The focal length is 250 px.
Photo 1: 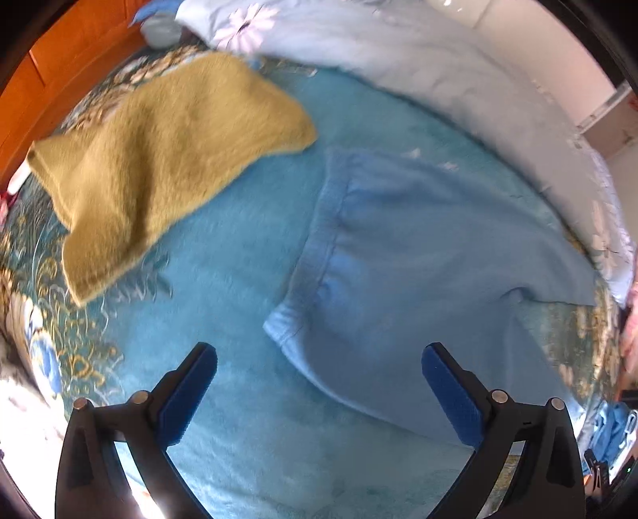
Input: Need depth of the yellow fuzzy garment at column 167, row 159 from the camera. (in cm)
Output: around 17.1 cm
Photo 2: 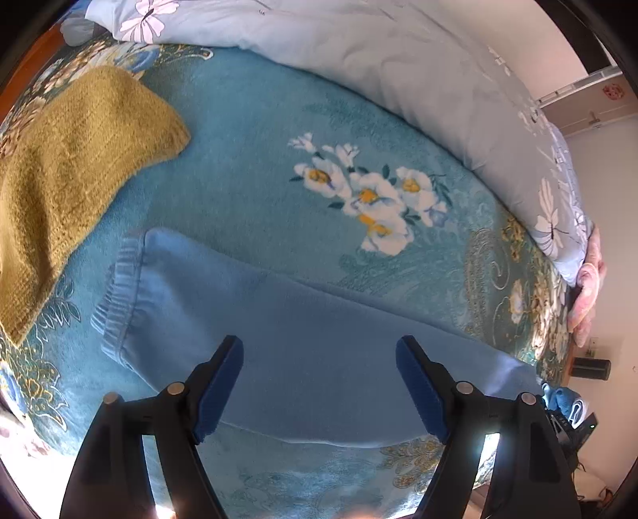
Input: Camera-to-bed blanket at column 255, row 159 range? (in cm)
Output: around 24.0 cm
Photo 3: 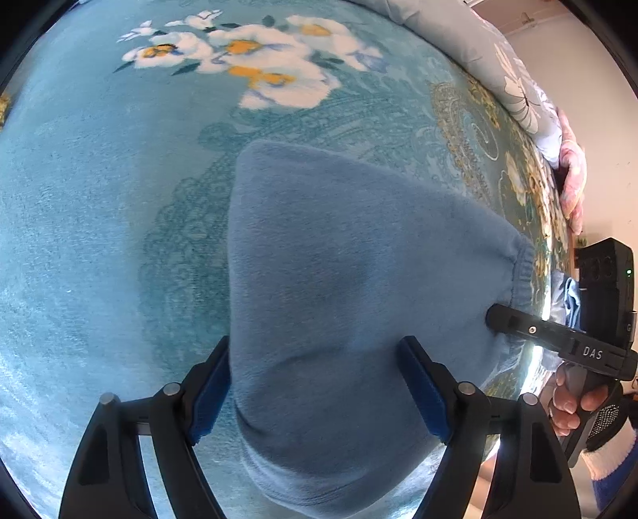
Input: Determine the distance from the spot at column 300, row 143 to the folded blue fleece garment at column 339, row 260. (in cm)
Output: around 7.3 cm
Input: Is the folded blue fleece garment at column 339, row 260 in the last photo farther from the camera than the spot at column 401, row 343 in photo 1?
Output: nope
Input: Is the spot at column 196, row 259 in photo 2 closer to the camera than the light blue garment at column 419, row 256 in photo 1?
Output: yep
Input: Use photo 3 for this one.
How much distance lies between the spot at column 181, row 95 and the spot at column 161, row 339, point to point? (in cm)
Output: around 13.2 cm
